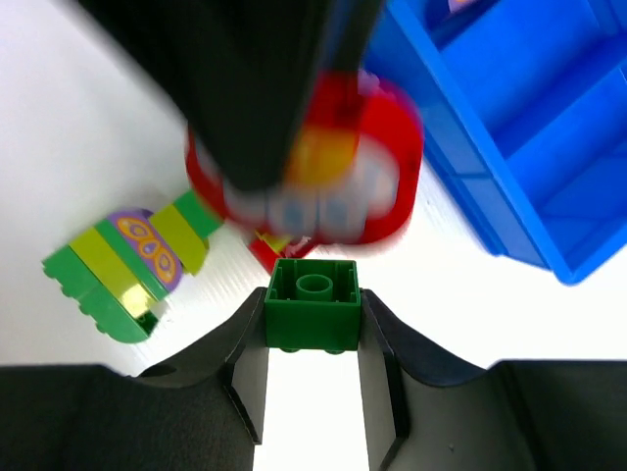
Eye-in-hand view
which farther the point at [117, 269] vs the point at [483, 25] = The point at [483, 25]
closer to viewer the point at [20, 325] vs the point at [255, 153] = The point at [255, 153]
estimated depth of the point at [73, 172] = 0.26 m
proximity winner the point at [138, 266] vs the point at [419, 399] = The point at [419, 399]
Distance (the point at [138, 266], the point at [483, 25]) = 0.31 m
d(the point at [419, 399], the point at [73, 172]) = 0.28 m
